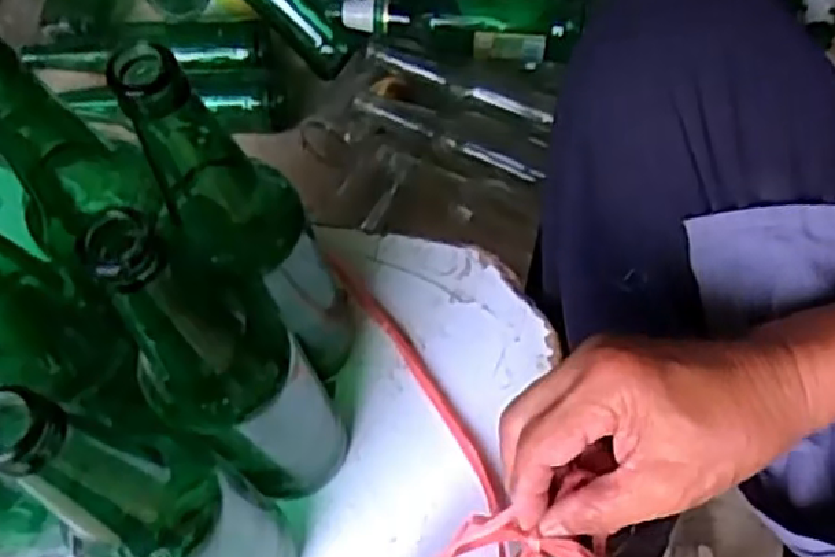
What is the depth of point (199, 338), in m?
0.384
